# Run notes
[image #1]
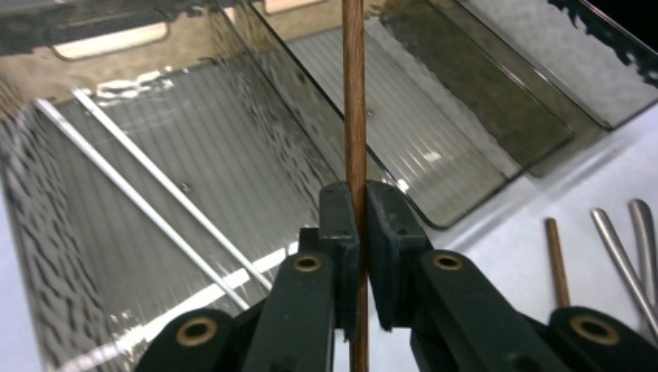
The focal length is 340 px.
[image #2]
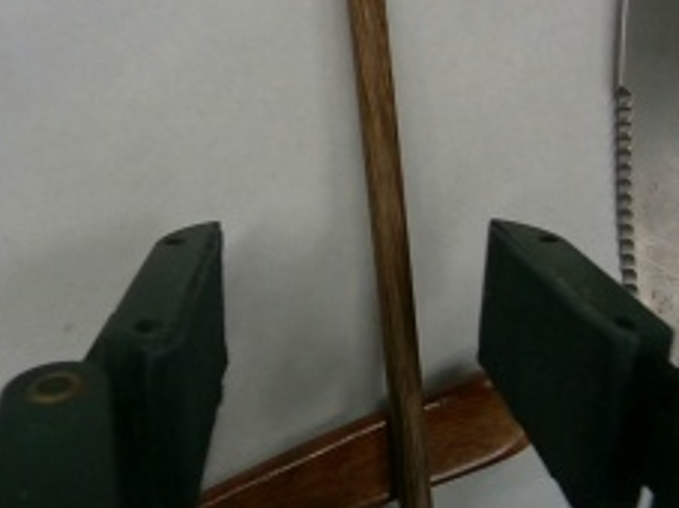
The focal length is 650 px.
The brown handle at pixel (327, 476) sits 11.4 centimeters from the camera.
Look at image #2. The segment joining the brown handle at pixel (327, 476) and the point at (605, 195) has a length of 7.9 centimeters.
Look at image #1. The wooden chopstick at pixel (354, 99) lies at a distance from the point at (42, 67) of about 28.6 centimeters.
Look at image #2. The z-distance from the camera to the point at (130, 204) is 11.6 centimeters.
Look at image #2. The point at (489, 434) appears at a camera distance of 11.8 centimeters.
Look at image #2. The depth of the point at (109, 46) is 11.7 centimeters.
